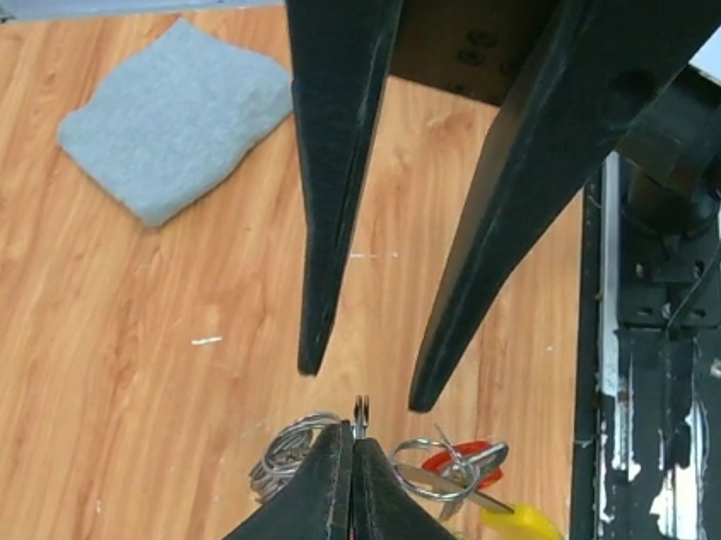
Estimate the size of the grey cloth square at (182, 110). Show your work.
True span ≈ 18.8 cm
Endpoints: (105, 188), (243, 49)
Span in pixels = sqrt((243 - 105)^2 + (188 - 49)^2) = 196 px
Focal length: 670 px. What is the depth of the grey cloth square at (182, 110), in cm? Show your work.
Depth = focal length * true span / span in pixels = 670 * 18.8 / 196 = 64.3 cm
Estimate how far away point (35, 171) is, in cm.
66.6
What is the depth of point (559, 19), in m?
0.11
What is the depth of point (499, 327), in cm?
50.7
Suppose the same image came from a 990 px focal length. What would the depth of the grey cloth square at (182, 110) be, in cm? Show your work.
Depth = focal length * true span / span in pixels = 990 * 18.8 / 196 = 95.0 cm
